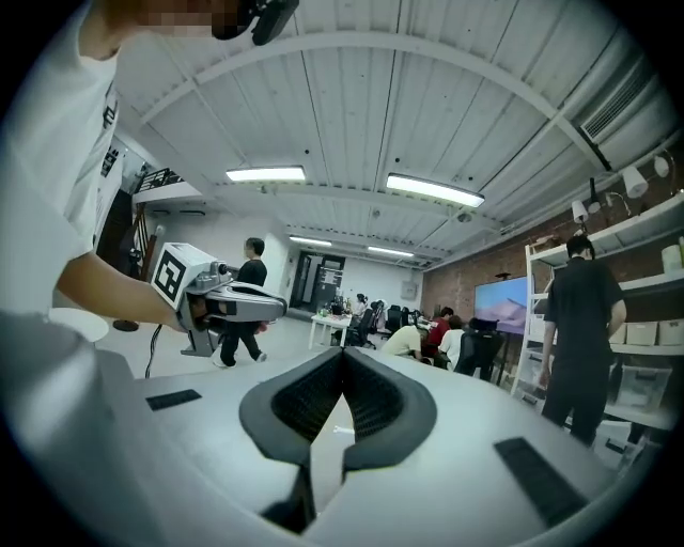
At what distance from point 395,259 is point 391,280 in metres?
0.67

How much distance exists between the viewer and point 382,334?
5.25m

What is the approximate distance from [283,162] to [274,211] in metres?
1.93

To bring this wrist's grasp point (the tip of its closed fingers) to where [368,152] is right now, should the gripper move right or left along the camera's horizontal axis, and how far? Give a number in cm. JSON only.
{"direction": "right", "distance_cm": 31.1}

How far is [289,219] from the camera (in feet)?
13.96

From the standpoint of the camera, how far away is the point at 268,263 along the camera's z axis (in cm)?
425.5

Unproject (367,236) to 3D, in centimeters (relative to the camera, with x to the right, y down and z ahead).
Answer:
(66.9, -89.4, 450.8)

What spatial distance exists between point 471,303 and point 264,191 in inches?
178.33

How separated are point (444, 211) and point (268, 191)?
3.07 metres

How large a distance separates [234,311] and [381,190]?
272.5cm

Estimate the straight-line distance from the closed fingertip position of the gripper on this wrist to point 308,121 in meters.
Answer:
2.15

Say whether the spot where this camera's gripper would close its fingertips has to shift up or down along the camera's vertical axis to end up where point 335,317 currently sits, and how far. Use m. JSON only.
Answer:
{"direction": "down", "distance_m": 0.858}

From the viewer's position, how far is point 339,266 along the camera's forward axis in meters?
5.08

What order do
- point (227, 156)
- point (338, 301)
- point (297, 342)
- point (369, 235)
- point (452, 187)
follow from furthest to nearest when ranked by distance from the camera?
1. point (369, 235)
2. point (338, 301)
3. point (297, 342)
4. point (227, 156)
5. point (452, 187)

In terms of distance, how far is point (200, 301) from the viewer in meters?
0.16

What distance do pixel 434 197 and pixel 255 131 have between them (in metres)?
2.71

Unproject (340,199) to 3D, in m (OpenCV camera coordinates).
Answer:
(-0.052, -1.136, 2.544)

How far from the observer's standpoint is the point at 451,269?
3.91 meters

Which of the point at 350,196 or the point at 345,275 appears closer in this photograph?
the point at 350,196

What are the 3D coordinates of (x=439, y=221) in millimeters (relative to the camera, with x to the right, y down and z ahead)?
(1929, -931, 2900)

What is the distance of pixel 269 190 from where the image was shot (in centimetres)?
264.9

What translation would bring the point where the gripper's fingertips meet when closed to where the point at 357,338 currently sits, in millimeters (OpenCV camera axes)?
(267, 1257, 2760)

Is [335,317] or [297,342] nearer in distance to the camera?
[335,317]

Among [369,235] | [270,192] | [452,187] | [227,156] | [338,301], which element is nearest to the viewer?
[452,187]

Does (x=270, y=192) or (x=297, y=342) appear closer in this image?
(x=270, y=192)

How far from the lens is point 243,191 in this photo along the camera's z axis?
2819 millimetres

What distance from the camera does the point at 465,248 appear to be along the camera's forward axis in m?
3.41
